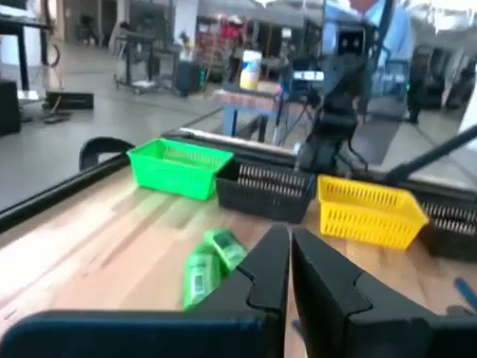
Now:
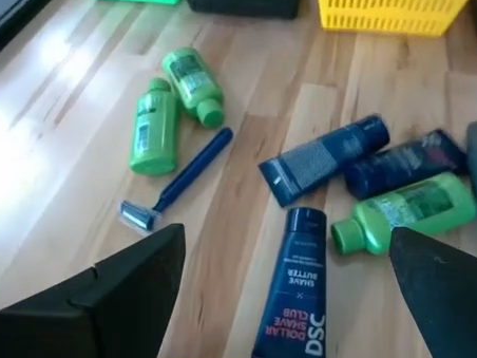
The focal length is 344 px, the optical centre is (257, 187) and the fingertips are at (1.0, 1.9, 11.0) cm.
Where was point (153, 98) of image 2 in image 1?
[203, 257]
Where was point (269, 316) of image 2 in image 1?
out of view
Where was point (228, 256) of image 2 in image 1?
out of view
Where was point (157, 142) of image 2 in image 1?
[211, 288]
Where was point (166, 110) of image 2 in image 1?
[213, 267]
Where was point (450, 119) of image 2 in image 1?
[430, 304]
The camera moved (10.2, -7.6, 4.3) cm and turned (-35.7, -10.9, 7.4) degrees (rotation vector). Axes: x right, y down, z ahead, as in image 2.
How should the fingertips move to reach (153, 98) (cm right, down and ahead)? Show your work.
In image 1: (203, 257)
Lens distortion: small
Without the rotation = (203, 257) rotated by (35.7, 10.9, -7.4) degrees = (265, 35)
Disparity in x = 265 - 153 = 112 px
Pixels from centre = 265 - 257 = 8 px
Depth = (focal length · move right - pixels from centre · move ahead) / disparity = (344 · 10.2 - 8 · 4.3) / 112 = (3508.8 - 34.4) / 112 = 3474.4 / 112 = 31.0 cm
Right of the camera = (x - centre x) · depth / focal length = (153 - 257) · 31.0 / 344 = -9.4 cm
Down from the camera = (y - centre y) · depth / focal length = (98 - 187) · 31.0 / 344 = -8.0 cm
Offset = (right, down, depth) - fingertips = (-9.4, -8.0, 31.0) - (1.0, 1.9, 11.0) = (-10.4, -9.9, 20.0) cm
Between the fingers? no
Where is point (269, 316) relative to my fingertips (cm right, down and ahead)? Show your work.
In image 1: out of view, so can't triangulate
Depth ≈ 21.5 cm
Right of the camera = (x - centre x) · depth / focal length = (269 - 257) · 21.5 / 344 = 0.8 cm
Down from the camera = (y - centre y) · depth / focal length = (316 - 187) · 21.5 / 344 = 8.1 cm
Offset = (right, down, depth) - fingertips = (0.8, 8.1, 21.5) - (1.0, 1.9, 11.0) = (-0.2, 6.2, 10.5) cm
Between the fingers? no
